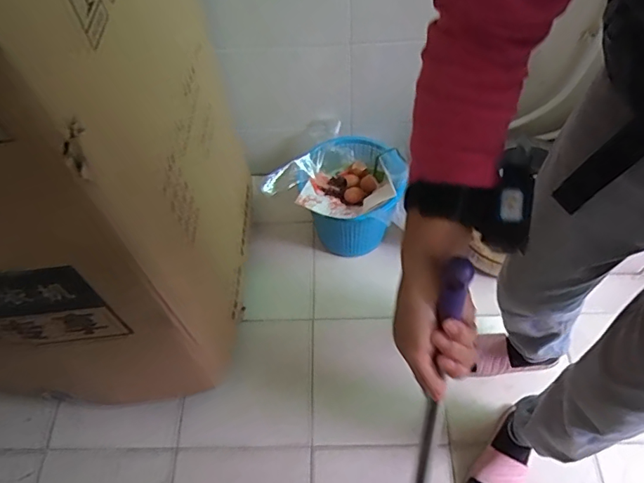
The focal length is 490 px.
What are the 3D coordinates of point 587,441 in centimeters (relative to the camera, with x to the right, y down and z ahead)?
(40.5, 30.5, 75.3)

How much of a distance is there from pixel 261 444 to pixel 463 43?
0.99 meters

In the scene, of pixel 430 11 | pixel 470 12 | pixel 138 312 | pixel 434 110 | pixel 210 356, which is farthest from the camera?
pixel 430 11

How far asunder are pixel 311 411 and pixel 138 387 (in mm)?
389

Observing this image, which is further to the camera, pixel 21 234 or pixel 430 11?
pixel 430 11

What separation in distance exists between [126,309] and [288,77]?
78.0cm

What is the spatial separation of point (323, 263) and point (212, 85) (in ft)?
1.74

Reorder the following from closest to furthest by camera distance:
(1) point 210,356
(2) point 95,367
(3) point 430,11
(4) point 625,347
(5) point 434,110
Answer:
(5) point 434,110, (4) point 625,347, (2) point 95,367, (1) point 210,356, (3) point 430,11

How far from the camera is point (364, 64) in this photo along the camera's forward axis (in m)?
1.25

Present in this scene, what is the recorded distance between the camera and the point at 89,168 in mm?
519

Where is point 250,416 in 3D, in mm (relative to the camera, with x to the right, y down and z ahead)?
(-166, 407, 1147)

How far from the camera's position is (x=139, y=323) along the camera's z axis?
810 millimetres

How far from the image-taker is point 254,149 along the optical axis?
135.4 centimetres

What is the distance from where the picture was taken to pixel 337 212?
114.8 cm

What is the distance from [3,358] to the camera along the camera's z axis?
102.4cm

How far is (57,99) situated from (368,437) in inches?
34.99

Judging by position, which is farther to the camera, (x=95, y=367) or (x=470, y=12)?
(x=95, y=367)

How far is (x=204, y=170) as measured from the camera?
51.12 inches

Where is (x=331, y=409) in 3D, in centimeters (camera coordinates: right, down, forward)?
(2.2, 38.1, 111.7)

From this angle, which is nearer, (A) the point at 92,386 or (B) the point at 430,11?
(A) the point at 92,386

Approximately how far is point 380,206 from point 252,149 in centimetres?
42.4

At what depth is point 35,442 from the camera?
1.13m

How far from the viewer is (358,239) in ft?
4.28
